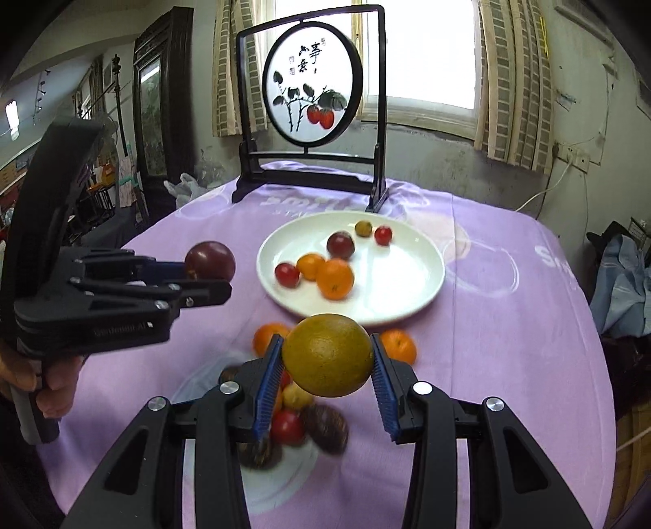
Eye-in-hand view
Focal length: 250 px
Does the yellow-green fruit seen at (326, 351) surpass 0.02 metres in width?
yes
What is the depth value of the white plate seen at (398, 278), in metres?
Around 0.335 metres.
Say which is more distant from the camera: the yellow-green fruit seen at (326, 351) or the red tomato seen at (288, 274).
Farther: the red tomato
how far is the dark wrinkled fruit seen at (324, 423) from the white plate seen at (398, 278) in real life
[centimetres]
I'd say 22.5 centimetres.
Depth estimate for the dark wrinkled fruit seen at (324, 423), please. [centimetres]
Maybe 16.5 centimetres.
